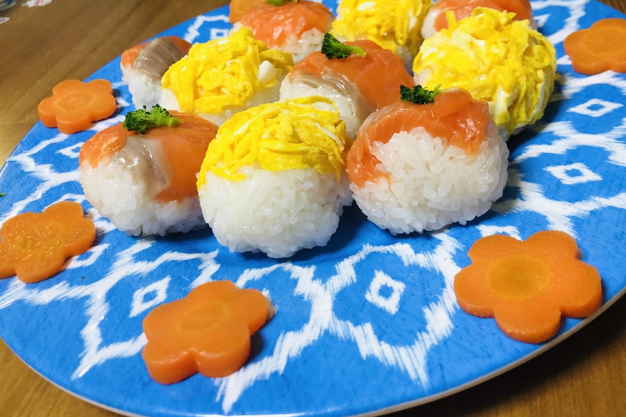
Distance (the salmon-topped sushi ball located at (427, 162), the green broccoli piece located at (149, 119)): 8.8 centimetres
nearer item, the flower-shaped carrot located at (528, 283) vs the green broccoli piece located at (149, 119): the flower-shaped carrot
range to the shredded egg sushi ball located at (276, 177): 22.6 centimetres
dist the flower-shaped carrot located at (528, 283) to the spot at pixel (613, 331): 2.8 centimetres
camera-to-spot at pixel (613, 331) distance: 20.1 centimetres
